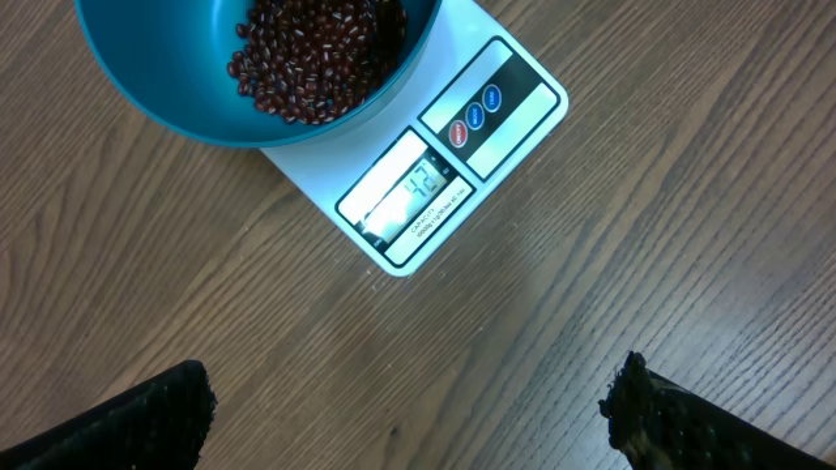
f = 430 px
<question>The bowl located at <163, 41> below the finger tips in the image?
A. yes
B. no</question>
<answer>B. no</answer>
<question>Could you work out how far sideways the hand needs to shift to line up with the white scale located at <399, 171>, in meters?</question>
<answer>left: 0.012 m</answer>
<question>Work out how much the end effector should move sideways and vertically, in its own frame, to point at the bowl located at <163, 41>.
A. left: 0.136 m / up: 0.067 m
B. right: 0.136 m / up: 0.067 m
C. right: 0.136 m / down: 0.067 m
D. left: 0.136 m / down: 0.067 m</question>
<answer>A. left: 0.136 m / up: 0.067 m</answer>
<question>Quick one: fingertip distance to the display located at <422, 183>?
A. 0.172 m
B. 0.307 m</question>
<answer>A. 0.172 m</answer>
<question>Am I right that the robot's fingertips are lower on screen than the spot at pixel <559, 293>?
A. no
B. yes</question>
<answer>B. yes</answer>
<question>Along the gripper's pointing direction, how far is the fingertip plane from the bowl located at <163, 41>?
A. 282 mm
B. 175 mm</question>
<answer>B. 175 mm</answer>
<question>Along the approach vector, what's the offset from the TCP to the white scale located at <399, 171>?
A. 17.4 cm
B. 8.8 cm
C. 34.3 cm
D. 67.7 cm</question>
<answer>A. 17.4 cm</answer>
